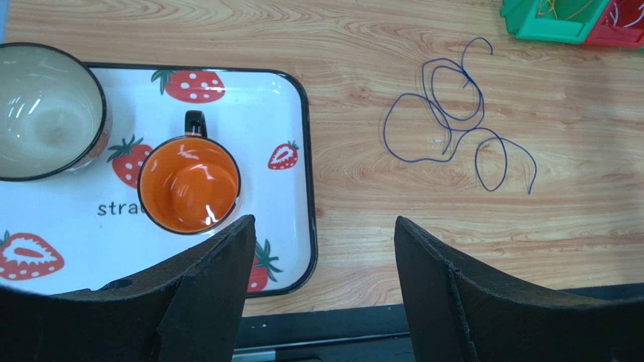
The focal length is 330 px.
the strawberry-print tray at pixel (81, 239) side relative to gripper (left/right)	left
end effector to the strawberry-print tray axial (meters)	0.088
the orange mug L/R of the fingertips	left
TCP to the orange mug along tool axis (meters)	0.146
